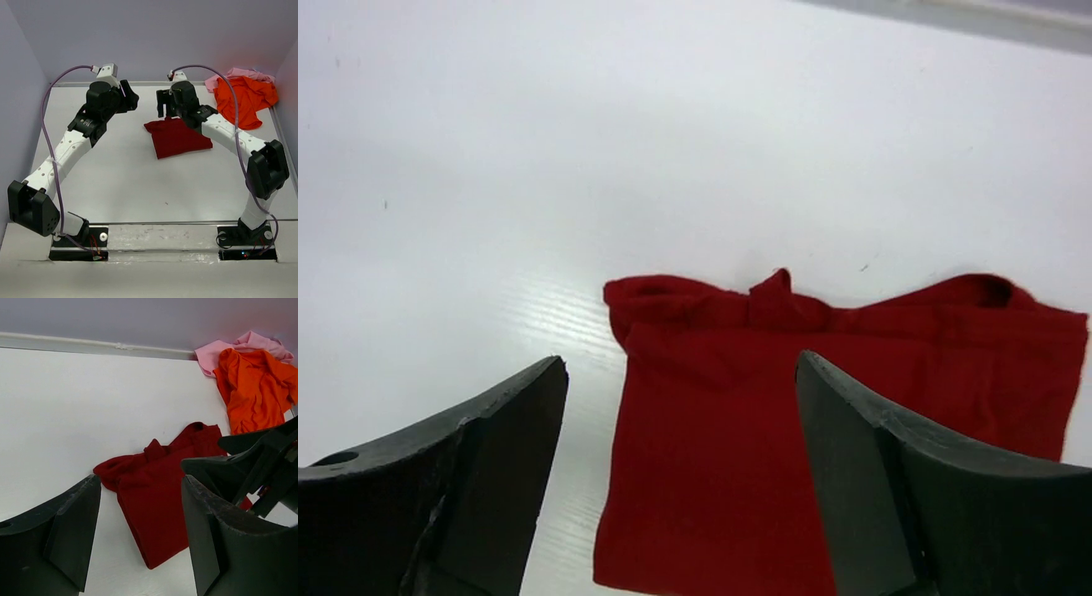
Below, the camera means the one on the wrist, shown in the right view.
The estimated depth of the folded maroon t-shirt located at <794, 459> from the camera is 0.292 metres.
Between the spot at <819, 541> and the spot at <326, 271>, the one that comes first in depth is the spot at <819, 541>.
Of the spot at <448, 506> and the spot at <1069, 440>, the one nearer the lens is the spot at <448, 506>.
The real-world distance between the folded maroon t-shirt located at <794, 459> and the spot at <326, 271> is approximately 0.376 metres.
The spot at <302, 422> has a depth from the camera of 0.356 metres.
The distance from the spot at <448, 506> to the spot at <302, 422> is 0.376 metres.
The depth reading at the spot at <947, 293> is 0.310 metres.
